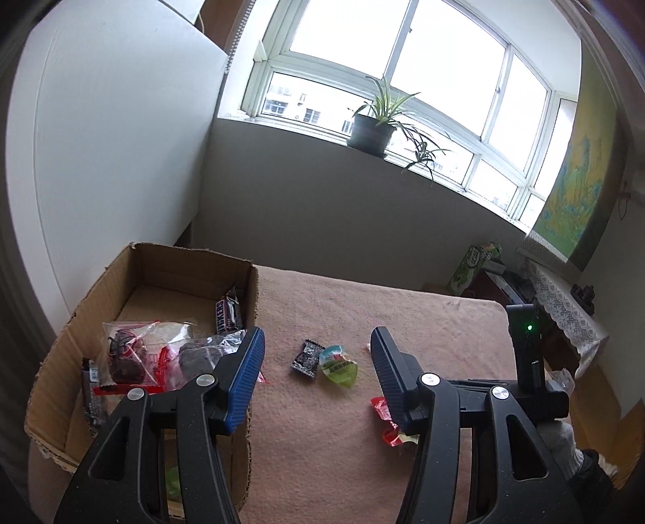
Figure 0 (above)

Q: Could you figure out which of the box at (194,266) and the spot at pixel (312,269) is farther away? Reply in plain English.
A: Looking at the box at (194,266) and the spot at pixel (312,269), the one further back is the spot at pixel (312,269).
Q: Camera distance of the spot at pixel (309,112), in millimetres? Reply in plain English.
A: In this image, the depth of the spot at pixel (309,112) is roughly 1259 millimetres.
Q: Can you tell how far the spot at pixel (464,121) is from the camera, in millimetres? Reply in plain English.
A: Relative to the camera, the spot at pixel (464,121) sits at a depth of 1342 millimetres.
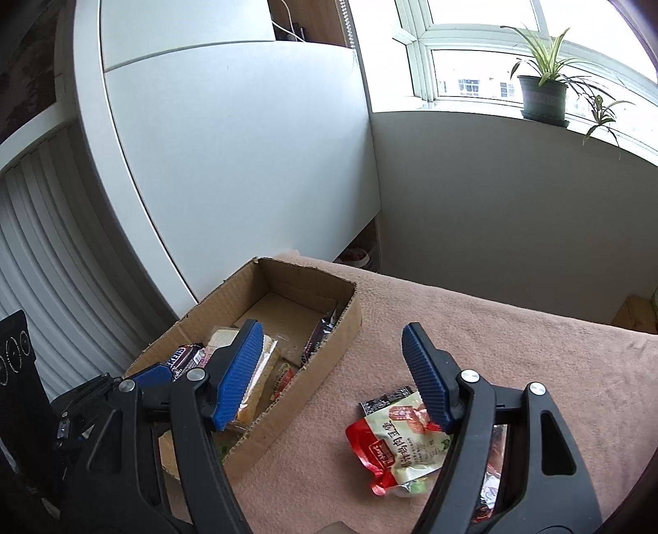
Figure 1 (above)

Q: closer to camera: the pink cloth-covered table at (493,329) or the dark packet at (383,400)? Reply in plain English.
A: Of the pink cloth-covered table at (493,329) and the dark packet at (383,400), nearest the camera position is the dark packet.
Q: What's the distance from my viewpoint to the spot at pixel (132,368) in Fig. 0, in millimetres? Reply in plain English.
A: Measured from the camera, the spot at pixel (132,368) in Fig. 0 is 123 millimetres away.
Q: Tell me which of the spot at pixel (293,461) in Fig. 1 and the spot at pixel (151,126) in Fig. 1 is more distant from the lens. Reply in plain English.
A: From the camera's viewpoint, the farther of the spot at pixel (293,461) in Fig. 1 and the spot at pixel (151,126) in Fig. 1 is the spot at pixel (151,126) in Fig. 1.
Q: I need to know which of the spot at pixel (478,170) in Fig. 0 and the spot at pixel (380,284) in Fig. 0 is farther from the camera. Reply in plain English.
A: Comparing how far the spot at pixel (478,170) in Fig. 0 and the spot at pixel (380,284) in Fig. 0 are from the camera, the farther is the spot at pixel (478,170) in Fig. 0.
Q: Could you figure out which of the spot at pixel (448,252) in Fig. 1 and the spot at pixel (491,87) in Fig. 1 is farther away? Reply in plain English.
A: Ranking the spot at pixel (448,252) in Fig. 1 and the spot at pixel (491,87) in Fig. 1 by depth, the farther comes out as the spot at pixel (491,87) in Fig. 1.
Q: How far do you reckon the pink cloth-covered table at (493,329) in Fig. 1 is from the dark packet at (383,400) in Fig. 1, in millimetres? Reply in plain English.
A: The 3D distance between the pink cloth-covered table at (493,329) in Fig. 1 and the dark packet at (383,400) in Fig. 1 comes to 152 millimetres.
